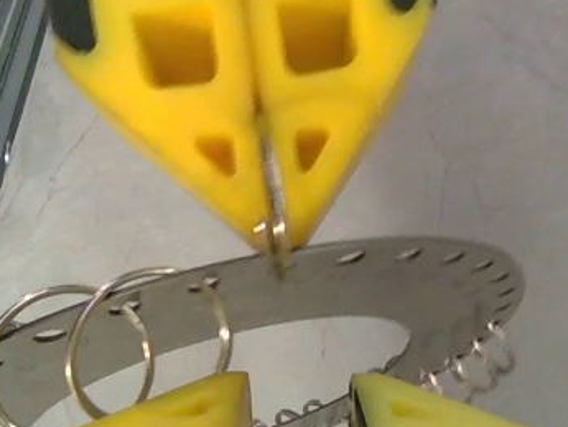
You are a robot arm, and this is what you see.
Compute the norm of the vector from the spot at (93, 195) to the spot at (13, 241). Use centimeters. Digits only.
4.2
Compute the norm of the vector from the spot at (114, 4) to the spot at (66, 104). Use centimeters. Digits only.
29.0
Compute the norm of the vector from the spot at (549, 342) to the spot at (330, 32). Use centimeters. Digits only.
25.9
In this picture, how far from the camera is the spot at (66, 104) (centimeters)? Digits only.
35.3
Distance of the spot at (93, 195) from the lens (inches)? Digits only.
12.6
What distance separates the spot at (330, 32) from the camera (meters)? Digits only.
0.089
